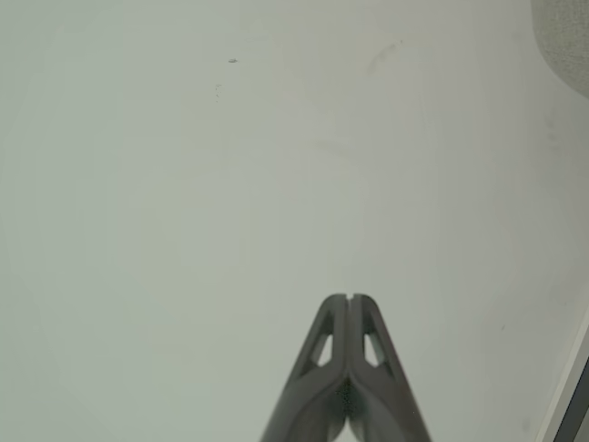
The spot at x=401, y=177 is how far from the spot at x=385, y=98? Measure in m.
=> 0.095 metres
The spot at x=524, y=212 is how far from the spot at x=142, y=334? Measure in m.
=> 0.561 metres
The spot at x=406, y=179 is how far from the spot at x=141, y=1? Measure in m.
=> 0.350 metres
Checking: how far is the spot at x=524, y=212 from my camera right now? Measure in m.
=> 0.559 metres
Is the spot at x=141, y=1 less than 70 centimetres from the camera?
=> Yes
